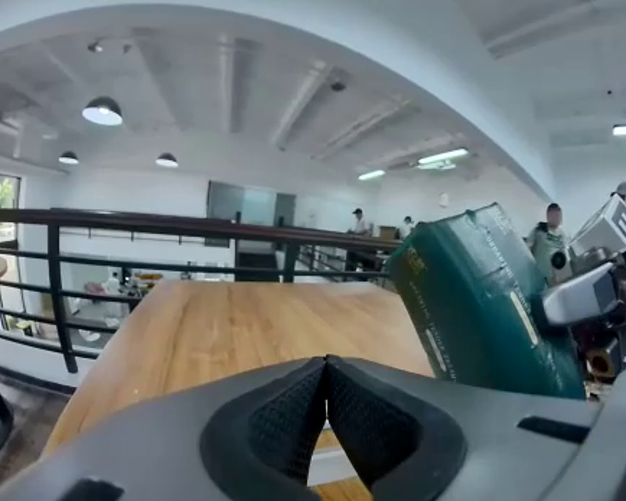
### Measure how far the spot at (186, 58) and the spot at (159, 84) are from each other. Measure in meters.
1.00m

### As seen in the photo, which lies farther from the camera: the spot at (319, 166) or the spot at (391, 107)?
the spot at (319, 166)

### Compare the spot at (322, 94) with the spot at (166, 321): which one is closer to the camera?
the spot at (166, 321)

